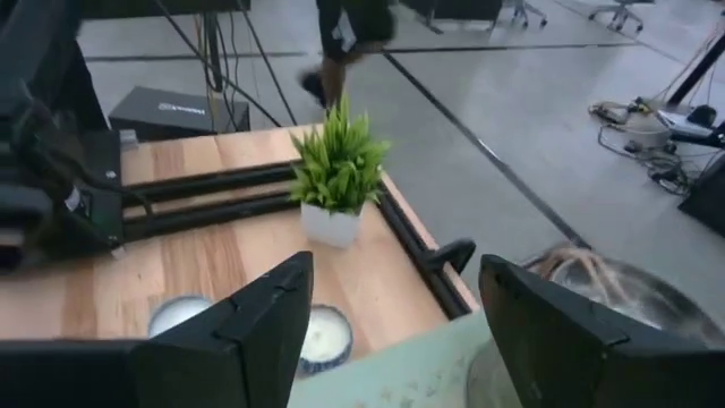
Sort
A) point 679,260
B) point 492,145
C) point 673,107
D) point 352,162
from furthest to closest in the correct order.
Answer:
point 673,107 > point 492,145 > point 679,260 > point 352,162

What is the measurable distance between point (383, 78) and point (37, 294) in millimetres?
2707

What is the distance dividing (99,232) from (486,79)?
10.443 feet

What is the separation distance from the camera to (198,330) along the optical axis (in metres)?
0.062

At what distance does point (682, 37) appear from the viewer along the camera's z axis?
4.132 metres

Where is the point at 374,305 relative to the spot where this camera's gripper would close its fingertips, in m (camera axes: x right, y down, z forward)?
(0.003, 0.090, 0.292)

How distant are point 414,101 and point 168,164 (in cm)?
232.0

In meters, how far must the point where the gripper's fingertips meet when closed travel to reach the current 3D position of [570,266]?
0.093

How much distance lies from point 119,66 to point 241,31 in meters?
1.001

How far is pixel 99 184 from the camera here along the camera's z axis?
15.30 inches

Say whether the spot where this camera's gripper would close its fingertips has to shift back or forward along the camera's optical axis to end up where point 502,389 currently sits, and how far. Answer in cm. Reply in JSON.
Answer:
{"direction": "forward", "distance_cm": 5.5}

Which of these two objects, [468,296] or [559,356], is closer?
[559,356]

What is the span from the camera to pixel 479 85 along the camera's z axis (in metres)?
2.977

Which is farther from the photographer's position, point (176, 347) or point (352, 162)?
point (352, 162)

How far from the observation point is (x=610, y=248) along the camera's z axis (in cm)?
185.3

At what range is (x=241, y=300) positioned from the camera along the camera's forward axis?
0.242 ft

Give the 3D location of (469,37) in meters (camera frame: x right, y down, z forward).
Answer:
(1.085, -1.698, 3.702)

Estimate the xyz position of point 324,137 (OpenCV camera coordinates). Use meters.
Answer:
(-0.038, -0.069, 0.370)

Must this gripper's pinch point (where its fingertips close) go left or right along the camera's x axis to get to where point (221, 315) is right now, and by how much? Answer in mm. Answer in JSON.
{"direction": "left", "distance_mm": 36}

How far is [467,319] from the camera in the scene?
0.756 feet

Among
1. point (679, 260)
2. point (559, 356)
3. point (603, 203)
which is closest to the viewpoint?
point (559, 356)

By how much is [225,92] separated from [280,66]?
4.935 feet

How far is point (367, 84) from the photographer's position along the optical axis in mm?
2687

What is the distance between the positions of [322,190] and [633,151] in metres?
2.913

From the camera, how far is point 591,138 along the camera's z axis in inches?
103.69

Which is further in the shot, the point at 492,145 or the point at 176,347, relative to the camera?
the point at 492,145

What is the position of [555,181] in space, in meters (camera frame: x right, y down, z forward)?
(1.157, -0.145, 2.192)
